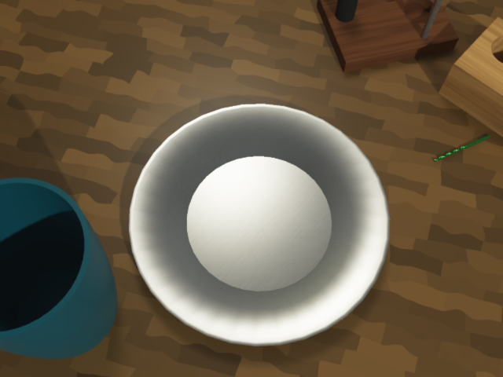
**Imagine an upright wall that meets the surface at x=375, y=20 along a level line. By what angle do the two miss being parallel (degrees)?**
90°.

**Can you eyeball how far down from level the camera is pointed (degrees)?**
65°.

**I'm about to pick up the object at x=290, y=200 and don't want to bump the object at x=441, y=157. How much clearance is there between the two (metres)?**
0.063 metres.

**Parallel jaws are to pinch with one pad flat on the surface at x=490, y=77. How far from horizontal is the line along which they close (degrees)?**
90°.

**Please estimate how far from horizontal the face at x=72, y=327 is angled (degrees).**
88°.

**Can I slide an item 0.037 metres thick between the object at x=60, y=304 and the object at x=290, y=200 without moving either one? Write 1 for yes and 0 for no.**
0

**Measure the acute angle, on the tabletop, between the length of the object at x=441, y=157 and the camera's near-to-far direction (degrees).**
63°.

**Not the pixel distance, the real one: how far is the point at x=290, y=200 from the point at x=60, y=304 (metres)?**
0.229 metres.

